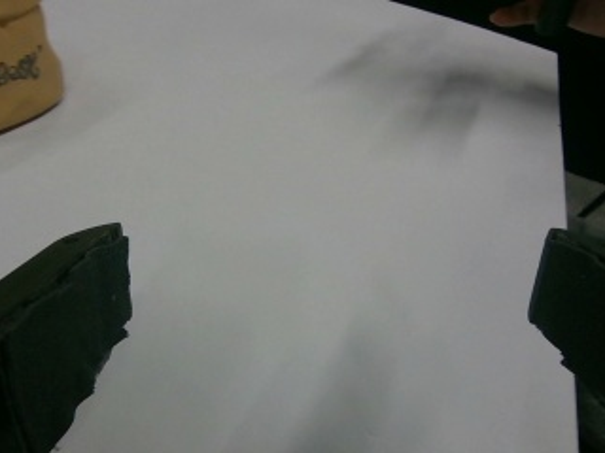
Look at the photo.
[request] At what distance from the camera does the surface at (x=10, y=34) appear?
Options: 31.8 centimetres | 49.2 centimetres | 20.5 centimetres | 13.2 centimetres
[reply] 20.5 centimetres
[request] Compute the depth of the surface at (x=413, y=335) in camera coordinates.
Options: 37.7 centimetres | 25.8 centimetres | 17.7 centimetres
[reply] 17.7 centimetres
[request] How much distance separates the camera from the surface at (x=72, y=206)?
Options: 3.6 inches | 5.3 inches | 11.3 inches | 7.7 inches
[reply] 7.7 inches
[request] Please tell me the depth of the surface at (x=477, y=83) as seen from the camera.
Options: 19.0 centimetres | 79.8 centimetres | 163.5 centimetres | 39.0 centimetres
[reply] 39.0 centimetres
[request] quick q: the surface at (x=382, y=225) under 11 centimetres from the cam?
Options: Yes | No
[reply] No
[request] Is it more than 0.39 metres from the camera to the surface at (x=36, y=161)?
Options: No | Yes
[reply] No
